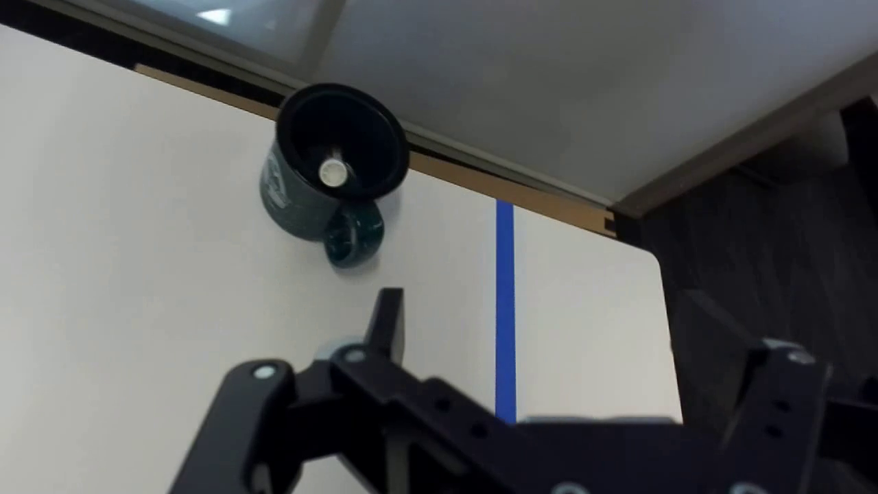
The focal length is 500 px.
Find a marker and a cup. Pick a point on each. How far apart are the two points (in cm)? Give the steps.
Marker: pixel (334, 172), depth ≈ 34.9 cm
Cup: pixel (298, 200), depth ≈ 37.6 cm
Offset in the image plane ≈ 3.6 cm
Depth offset = 37.6 - 34.9 = 2.7 cm
Distance = √(offset in the image plane² + depth offset²) = √(3.6² + 2.7²) = 4.5 cm
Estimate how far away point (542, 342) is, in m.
0.517
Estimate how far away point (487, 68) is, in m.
1.314
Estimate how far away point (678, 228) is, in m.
2.092
